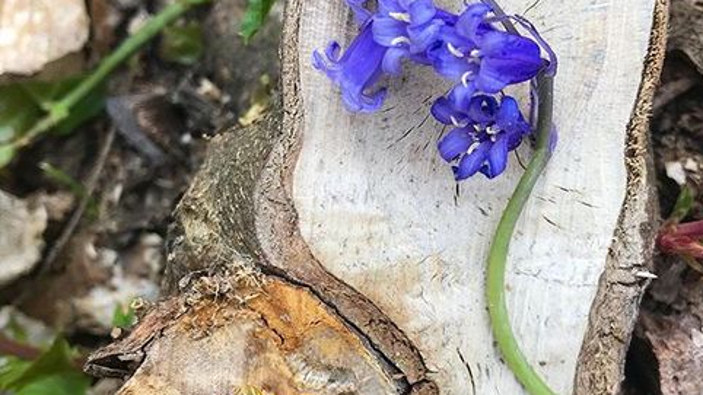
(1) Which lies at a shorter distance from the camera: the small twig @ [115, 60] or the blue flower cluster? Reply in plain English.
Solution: The blue flower cluster is closer.
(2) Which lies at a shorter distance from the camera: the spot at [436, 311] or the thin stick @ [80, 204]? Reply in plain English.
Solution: The spot at [436, 311] is closer.
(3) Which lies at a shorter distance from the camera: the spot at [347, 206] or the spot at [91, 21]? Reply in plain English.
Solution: The spot at [347, 206] is closer.
